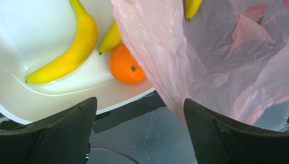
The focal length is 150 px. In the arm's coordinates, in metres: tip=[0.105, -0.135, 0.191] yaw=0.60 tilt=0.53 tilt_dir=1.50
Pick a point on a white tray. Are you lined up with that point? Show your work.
White tray: at (31, 31)
Spot straight below the gripper: (115, 63)
Error right in the image ≈ -0.124 m
Error up in the image ≈ 0.052 m
Image right, in the arm's axes = (cos(yaw), sin(yaw)) = (cos(0.60), sin(0.60)) = (0.825, 0.565)
Image up, in the arm's axes = (-sin(yaw), cos(yaw)) = (-0.565, 0.825)
Move = error right × image right + error up × image up = -0.124 × (0.825, 0.565) + 0.052 × (-0.565, 0.825) = (-0.132, -0.027) m
Target = tip + move = (0.105, -0.135) + (-0.132, -0.027) = (-0.027, -0.162) m
Length of the move = √((-0.132)² + (-0.027)²) = 0.135 m
Lined up (within 0.02 m)? 0.135 ≥ 0.02, so no
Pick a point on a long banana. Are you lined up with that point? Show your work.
Long banana: at (80, 47)
Spot straight below the gripper: (115, 63)
Error right in the image ≈ -0.052 m
Error up in the image ≈ 0.026 m
Image right, in the arm's axes = (cos(yaw), sin(yaw)) = (cos(0.60), sin(0.60)) = (0.825, 0.565)
Image up, in the arm's axes = (-sin(yaw), cos(yaw)) = (-0.565, 0.825)
Move = error right × image right + error up × image up = -0.052 × (0.825, 0.565) + 0.026 × (-0.565, 0.825) = (-0.058, -0.008) m
Target = tip + move = (0.105, -0.135) + (-0.058, -0.008) = (0.047, -0.143) m
Length of the move = √((-0.058)² + (-0.008)²) = 0.059 m
Lined up (within 0.02 m)? 0.059 ≥ 0.02, so no
